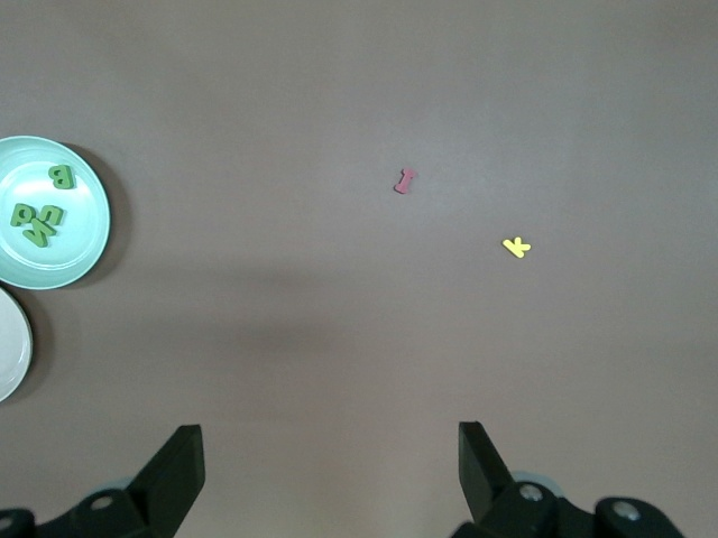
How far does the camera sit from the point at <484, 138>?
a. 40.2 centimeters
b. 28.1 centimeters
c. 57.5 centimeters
c
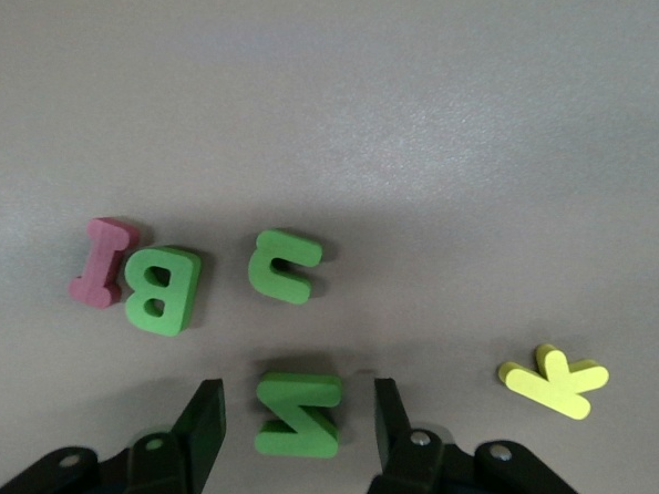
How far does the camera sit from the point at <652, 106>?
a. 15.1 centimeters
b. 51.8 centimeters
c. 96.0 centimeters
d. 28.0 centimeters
a
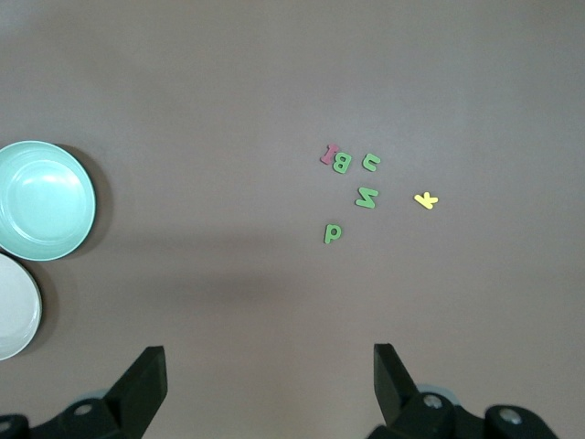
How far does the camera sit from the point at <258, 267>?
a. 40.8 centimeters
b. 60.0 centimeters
b
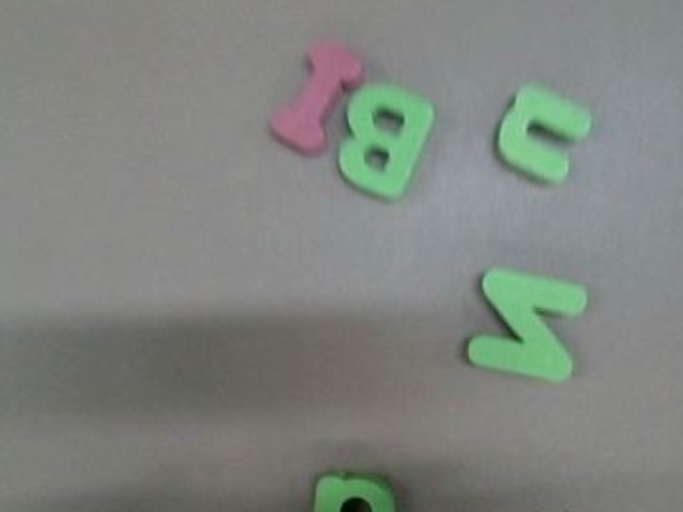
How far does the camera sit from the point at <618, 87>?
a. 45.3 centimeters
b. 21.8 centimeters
b
